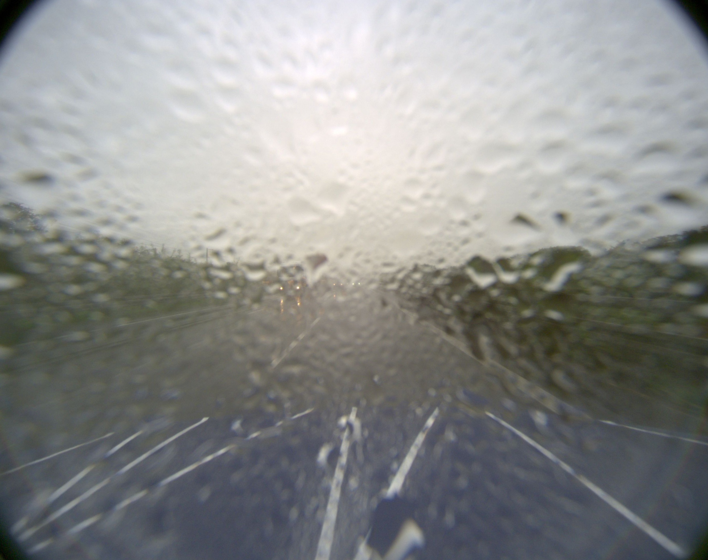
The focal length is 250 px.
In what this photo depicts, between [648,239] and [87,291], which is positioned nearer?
[87,291]

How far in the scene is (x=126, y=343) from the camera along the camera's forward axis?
22.9ft

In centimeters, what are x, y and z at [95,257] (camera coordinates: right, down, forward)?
(-1965, -188, 1883)

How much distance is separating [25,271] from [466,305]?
23.4 metres

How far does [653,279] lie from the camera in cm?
641

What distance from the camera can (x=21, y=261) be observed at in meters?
14.3

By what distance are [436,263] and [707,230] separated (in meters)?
36.1

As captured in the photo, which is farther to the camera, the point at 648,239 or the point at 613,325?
the point at 648,239

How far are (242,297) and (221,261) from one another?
15.5 metres

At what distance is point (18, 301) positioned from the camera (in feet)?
38.4

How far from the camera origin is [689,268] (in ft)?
72.9

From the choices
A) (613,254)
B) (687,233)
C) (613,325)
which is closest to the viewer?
(613,325)

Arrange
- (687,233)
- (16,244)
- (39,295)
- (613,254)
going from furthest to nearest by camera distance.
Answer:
(613,254) → (687,233) → (16,244) → (39,295)

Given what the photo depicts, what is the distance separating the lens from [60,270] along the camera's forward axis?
597 inches

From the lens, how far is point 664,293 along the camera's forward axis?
6.00 m

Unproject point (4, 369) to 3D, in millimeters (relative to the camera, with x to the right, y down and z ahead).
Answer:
(-7195, 1779, 5100)

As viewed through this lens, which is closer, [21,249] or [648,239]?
[21,249]

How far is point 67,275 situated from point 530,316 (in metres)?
23.7

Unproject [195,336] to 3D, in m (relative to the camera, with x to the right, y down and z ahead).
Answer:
(-4.91, 1.66, 7.65)

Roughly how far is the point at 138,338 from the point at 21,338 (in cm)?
560

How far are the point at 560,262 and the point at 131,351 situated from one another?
47.6 m

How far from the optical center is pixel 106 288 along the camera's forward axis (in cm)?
1539

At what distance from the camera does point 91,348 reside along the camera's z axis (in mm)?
6714
